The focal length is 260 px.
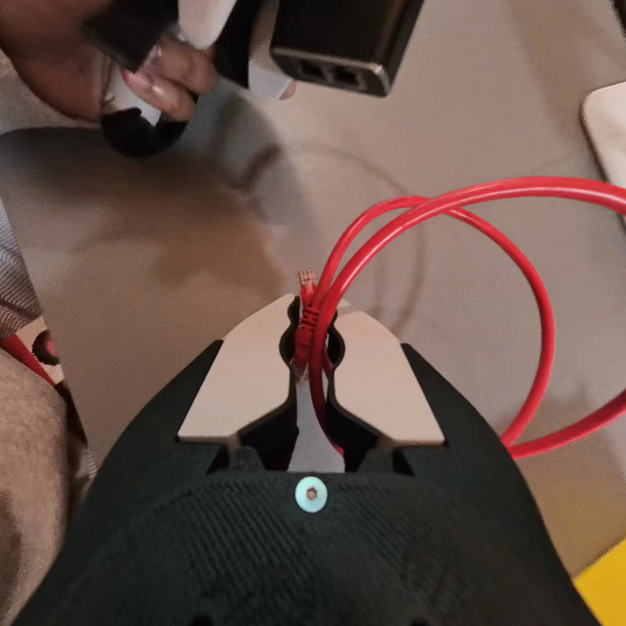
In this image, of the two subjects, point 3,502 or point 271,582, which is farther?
point 3,502

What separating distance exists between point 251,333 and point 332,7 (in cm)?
12.2

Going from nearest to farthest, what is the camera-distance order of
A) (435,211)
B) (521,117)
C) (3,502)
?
1. (435,211)
2. (3,502)
3. (521,117)

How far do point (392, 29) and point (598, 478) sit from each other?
35.0cm

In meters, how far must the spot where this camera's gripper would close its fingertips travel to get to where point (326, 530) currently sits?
0.11

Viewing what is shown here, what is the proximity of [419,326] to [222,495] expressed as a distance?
7.48 inches

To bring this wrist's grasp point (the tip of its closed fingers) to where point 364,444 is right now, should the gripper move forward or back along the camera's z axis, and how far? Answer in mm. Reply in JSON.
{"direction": "back", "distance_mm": 76}

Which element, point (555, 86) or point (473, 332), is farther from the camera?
point (555, 86)

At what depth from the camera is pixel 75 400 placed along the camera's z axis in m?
0.16

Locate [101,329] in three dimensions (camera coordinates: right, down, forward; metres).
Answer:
(-0.135, 0.011, 0.168)

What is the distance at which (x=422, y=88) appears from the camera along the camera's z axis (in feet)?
0.75

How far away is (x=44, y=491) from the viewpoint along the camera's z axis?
6.89 inches

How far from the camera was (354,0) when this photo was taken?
0.09 m

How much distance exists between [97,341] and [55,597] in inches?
6.31

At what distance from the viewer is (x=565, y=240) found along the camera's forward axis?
242 millimetres

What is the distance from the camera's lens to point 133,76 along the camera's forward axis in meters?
0.13

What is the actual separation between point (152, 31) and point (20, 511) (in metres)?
0.27

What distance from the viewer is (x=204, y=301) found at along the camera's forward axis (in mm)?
181

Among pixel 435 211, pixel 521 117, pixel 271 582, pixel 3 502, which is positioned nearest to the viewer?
pixel 271 582

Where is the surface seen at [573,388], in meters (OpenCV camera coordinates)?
(0.227, 0.065, 0.229)

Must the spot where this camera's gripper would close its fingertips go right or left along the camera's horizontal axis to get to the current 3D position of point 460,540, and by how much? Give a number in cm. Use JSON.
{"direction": "right", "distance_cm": 2.6}

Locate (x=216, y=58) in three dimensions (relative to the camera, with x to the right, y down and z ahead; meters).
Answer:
(-0.053, -0.139, 0.143)

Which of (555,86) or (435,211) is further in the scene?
(555,86)

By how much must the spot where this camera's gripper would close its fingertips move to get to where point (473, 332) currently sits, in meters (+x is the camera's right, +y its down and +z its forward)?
(0.132, 0.023, 0.071)

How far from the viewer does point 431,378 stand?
8.2cm

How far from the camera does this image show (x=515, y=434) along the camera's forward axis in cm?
15.2

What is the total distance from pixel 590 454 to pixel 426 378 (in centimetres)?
26.8
